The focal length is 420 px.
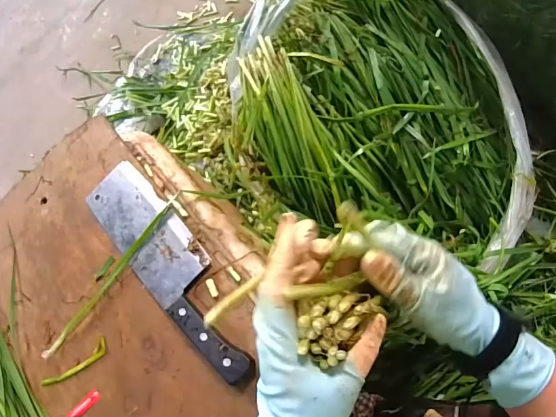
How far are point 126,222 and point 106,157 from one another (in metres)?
0.098

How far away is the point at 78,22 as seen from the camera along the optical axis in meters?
1.164

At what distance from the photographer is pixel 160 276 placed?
1.305 feet

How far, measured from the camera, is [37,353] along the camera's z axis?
402 mm

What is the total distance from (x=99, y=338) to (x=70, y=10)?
1281 millimetres

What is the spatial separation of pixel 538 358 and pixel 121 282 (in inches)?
15.65

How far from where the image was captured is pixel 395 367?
0.542 m

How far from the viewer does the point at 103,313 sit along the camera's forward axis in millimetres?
404

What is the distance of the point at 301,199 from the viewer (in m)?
0.542

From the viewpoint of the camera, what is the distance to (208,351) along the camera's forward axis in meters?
0.355

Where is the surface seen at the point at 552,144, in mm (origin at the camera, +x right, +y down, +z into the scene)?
(557, -137, 707)

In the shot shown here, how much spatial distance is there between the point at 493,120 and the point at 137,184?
1.723 ft

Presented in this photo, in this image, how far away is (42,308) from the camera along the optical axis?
42.2 cm

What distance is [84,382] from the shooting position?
383 mm

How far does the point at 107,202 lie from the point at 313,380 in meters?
0.320

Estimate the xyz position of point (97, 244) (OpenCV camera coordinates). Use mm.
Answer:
(-203, 38, 434)

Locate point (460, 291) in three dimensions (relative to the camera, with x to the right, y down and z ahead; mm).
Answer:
(127, 57, 267)
